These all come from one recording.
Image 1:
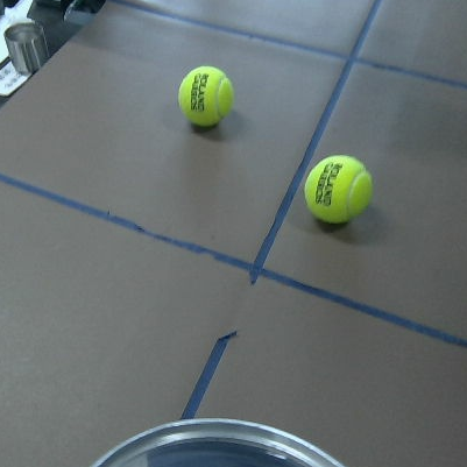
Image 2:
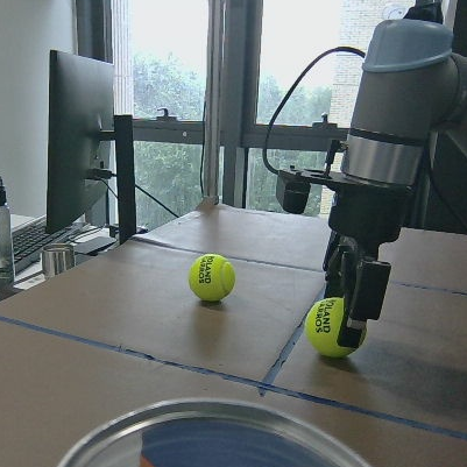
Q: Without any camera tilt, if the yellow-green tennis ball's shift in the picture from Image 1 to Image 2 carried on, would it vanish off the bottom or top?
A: bottom
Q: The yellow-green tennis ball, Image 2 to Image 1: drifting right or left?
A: right
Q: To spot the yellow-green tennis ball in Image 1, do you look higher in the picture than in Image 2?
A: yes
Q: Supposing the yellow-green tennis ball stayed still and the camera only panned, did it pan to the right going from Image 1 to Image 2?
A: yes
